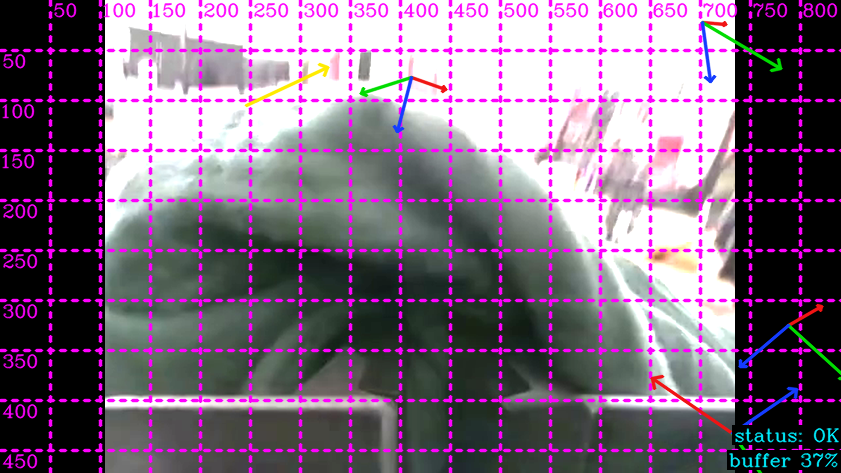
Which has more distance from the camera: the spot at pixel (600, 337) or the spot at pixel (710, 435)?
the spot at pixel (600, 337)
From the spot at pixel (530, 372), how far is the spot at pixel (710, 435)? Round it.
roughly 3 cm
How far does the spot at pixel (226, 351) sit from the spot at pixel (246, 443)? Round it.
roughly 4 cm
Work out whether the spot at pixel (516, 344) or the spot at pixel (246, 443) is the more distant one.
the spot at pixel (516, 344)
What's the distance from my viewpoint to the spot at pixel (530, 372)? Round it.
roughly 7 cm
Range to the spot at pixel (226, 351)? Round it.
roughly 7 cm
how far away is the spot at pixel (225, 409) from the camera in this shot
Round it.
roughly 3 cm
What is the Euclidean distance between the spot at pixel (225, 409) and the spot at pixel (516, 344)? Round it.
roughly 5 cm
